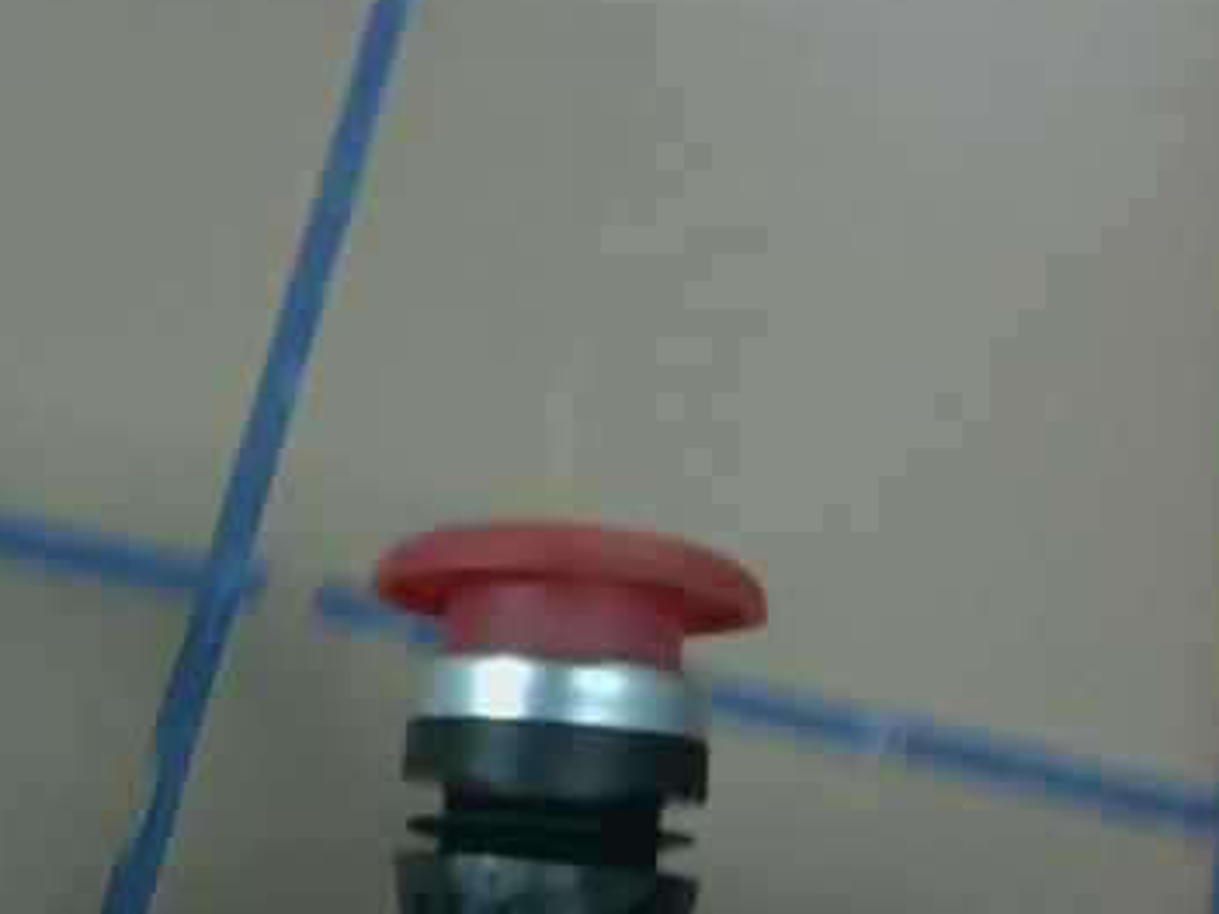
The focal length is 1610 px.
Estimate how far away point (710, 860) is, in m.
0.369
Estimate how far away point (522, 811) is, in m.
0.141
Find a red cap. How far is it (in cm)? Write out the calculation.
Position in the image: (543, 589)
Opposite edges: (373, 576), (761, 607)
Apparent size = sqrt((761 - 373)**2 + (607 - 576)**2) = 389 px
True size ~ 3.6 cm
Distance from the camera = focal length * true size / apparent size = 1610 * 3.6 / 389 = 14.9 cm
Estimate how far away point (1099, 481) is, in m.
0.400
